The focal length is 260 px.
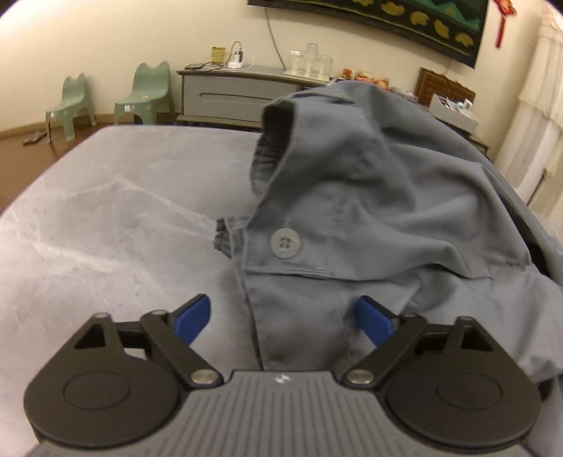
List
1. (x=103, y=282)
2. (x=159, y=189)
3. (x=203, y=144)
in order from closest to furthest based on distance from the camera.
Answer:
(x=103, y=282) < (x=159, y=189) < (x=203, y=144)

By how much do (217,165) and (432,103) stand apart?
1352 millimetres

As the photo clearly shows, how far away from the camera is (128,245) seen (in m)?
0.17

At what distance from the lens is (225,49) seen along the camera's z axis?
123.8cm

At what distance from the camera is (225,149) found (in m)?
0.31

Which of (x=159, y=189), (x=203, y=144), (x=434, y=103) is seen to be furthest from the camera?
(x=434, y=103)

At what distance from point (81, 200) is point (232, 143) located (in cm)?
20.5

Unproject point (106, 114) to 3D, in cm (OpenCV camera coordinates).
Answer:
(-137.6, -96.9, 152.4)

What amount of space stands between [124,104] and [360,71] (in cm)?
139.2

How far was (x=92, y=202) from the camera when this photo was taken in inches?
8.16

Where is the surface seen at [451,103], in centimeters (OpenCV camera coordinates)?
(90.4, -72.7, 104.9)

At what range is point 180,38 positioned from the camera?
1182 mm

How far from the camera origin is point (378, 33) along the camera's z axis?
108.5 cm

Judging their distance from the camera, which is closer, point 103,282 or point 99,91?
point 103,282

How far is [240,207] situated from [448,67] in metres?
1.75

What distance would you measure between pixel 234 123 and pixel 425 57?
4.025ft

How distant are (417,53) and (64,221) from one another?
1.76 meters

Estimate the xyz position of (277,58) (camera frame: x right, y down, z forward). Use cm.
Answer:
(-3.1, -105.3, 126.9)

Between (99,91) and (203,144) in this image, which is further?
(99,91)

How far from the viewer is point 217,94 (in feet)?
3.75

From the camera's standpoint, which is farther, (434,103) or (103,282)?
(434,103)

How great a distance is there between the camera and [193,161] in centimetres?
28.1

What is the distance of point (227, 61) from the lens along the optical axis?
1.23m
